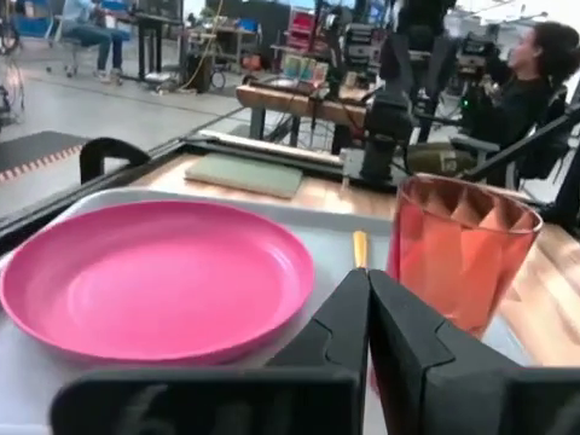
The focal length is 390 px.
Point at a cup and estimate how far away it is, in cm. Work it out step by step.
Location: (465, 230)
Opposite edges: (395, 213), (513, 277)
Apparent size = sqrt((513 - 395)^2 + (277 - 213)^2) = 134 px
Real size: about 7.8 cm
Distance from the camera = focal length * real size / apparent size = 390 * 7.8 / 134 = 22.7 cm
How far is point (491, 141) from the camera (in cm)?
198.9
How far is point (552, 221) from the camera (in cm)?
74.6
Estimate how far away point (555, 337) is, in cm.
40.9
